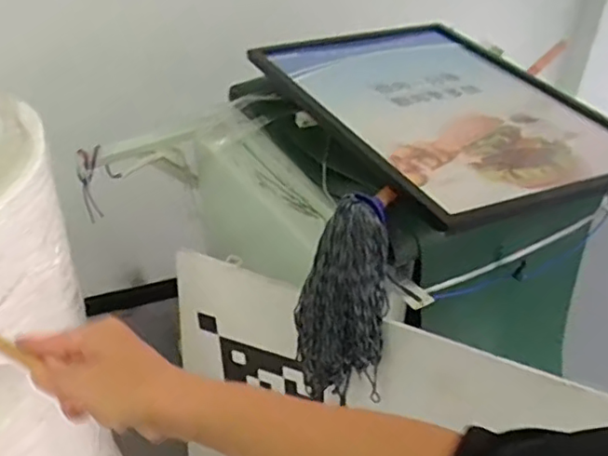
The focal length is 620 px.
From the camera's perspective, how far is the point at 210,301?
3.431 ft

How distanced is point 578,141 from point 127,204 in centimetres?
122.5

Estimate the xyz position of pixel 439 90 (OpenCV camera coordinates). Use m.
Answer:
(0.258, -0.261, 1.196)

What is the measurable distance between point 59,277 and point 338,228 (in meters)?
0.37

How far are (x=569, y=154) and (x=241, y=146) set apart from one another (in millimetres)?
581

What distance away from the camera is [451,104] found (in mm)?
1154

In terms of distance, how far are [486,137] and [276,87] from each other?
39.4 centimetres

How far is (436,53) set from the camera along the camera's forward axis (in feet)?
4.14

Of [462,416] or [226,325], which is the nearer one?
[462,416]

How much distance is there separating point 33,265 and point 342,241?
1.274ft

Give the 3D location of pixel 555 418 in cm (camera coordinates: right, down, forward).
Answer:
(33.4, 25.3, 84.3)

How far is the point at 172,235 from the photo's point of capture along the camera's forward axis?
6.083 feet

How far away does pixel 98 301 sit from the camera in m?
1.99

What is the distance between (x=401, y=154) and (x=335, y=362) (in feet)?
1.09

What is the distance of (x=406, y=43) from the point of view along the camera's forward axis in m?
1.41

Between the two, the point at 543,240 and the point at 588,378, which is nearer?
the point at 543,240

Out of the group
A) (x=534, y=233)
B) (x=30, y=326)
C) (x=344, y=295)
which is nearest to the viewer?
(x=30, y=326)

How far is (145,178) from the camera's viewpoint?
5.763 ft

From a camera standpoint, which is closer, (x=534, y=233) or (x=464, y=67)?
(x=534, y=233)

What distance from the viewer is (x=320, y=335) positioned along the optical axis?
0.89 meters

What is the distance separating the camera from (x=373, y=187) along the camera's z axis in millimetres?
949

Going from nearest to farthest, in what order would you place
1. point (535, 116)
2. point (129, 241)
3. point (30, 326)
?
point (30, 326) < point (535, 116) < point (129, 241)

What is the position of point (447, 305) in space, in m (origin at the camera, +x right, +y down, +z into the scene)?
(0.253, 0.138, 1.114)
